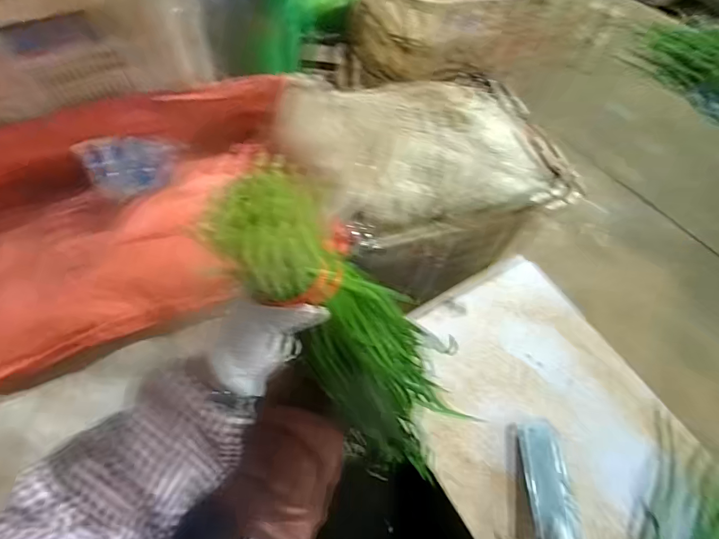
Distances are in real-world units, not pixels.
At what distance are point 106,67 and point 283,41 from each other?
0.516 metres

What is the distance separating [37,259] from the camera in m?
0.662

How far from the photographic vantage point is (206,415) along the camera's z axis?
0.363m

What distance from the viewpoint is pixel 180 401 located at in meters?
0.359

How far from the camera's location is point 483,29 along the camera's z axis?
42.25 inches

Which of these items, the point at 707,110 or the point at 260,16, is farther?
the point at 707,110

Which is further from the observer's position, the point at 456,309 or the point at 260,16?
the point at 260,16

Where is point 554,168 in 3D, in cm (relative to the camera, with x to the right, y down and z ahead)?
(41.3, -21.4, 88.1)

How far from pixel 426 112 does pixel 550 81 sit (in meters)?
0.569

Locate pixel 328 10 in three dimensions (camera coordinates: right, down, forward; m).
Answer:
(-0.096, -0.814, 1.308)

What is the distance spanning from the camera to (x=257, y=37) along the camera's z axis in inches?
39.88

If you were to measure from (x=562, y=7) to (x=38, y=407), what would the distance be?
53.74 inches

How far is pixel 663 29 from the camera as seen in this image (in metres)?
1.751

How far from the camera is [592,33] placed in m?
1.105

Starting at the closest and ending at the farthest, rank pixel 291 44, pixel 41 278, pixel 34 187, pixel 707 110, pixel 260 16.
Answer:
1. pixel 41 278
2. pixel 34 187
3. pixel 260 16
4. pixel 291 44
5. pixel 707 110

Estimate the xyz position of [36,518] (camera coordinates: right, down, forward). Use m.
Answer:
(-0.240, 0.185, 0.310)

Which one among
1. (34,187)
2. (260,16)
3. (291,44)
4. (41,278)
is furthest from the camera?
(291,44)

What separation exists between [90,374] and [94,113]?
0.466m

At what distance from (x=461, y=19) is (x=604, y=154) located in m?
0.958

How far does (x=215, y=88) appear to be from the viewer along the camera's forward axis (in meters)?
0.817

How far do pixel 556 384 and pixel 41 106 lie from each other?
40.06 inches

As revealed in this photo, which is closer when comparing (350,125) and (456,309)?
(456,309)

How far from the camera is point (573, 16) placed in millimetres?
1056
